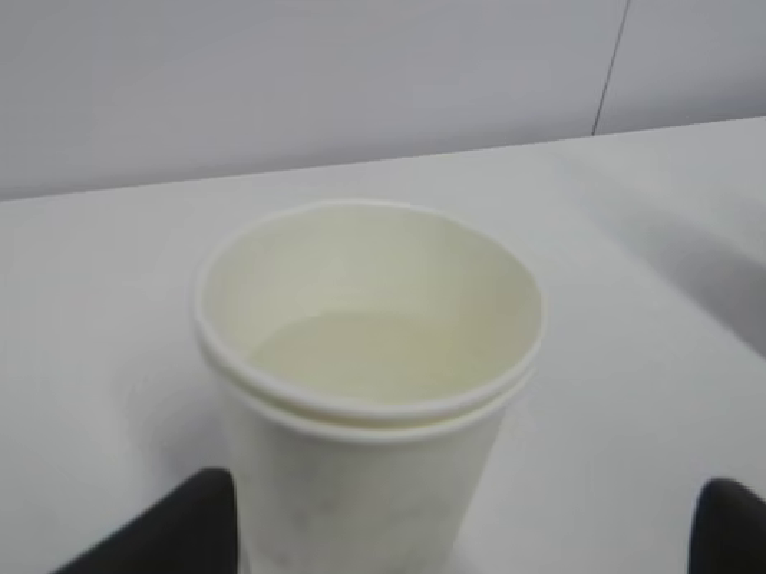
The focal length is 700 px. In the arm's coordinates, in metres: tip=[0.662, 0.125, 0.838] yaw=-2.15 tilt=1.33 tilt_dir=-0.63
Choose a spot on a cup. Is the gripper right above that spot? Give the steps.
Cup: pixel (366, 432)
Where the gripper would land: below the image
Gap right in the image: about -0.020 m
Gap up in the image: about 0.005 m
Image right, in the arm's axes = (cos(yaw), sin(yaw)) = (cos(-2.15), sin(-2.15)) = (-0.547, -0.837)
Image up, in the arm's axes = (-sin(yaw), cos(yaw)) = (0.837, -0.547)
Move = gap right * image right + gap up * image up = -0.020 * (-0.547, -0.837) + 0.005 * (0.837, -0.547) = (0.015, 0.014) m
New position = tip + move = (0.662, 0.125) + (0.015, 0.014) = (0.677, 0.139) m
Distance to move = sqrt(0.015^2 + 0.014^2) = 0.021 m
Lined up (within 0.02 m)? 0.021 >= 0.02, so no
